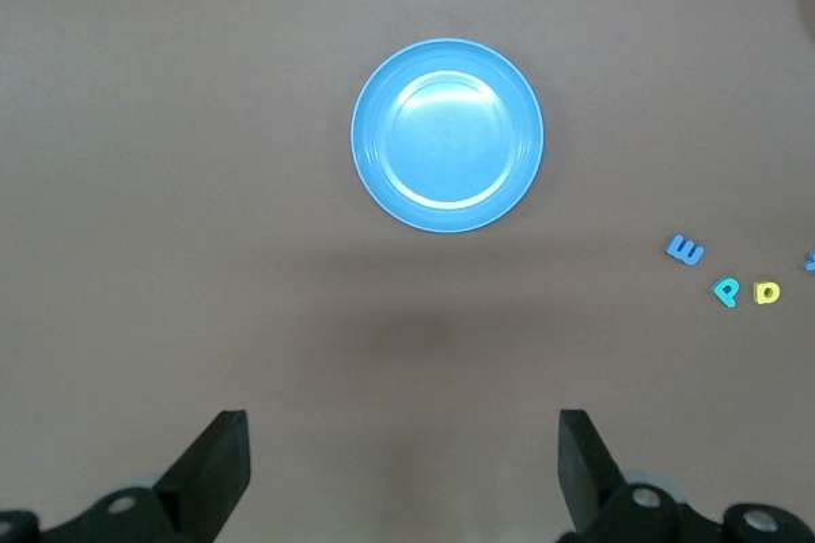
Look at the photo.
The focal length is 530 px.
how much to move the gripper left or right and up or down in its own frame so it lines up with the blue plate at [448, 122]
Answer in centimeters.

2.0 to the right, 13.3 up

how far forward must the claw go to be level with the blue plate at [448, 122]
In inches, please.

15.8

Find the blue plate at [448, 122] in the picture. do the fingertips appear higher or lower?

lower

